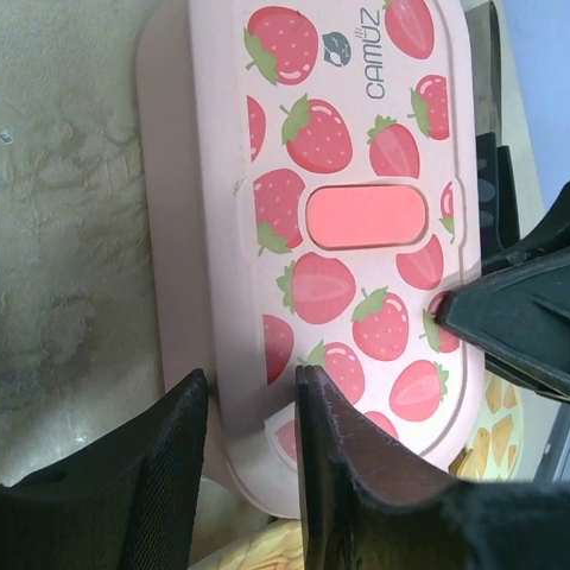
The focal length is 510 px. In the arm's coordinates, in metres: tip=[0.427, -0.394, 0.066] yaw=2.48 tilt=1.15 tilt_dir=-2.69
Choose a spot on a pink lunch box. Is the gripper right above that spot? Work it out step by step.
Pink lunch box: pixel (308, 97)
Spot straight below the gripper: (258, 373)
Gap right in the picture: about 0.005 m
Gap up in the picture: about 0.081 m
Picture right, in the arm's axes = (cos(yaw), sin(yaw)) = (cos(2.48), sin(2.48)) = (-0.789, 0.614)
Picture up, in the arm's axes = (-sin(yaw), cos(yaw)) = (-0.614, -0.789)
Move = gap right * picture right + gap up * picture up = 0.005 * (-0.789, 0.614) + 0.081 * (-0.614, -0.789) = (-0.054, -0.061) m
New position = tip + move = (0.427, -0.394) + (-0.054, -0.061) = (0.373, -0.455) m
Length of the move = sqrt((-0.054)^2 + (-0.061)^2) = 0.081 m
Lined up (within 0.02 m)? 0.081 >= 0.02, so no
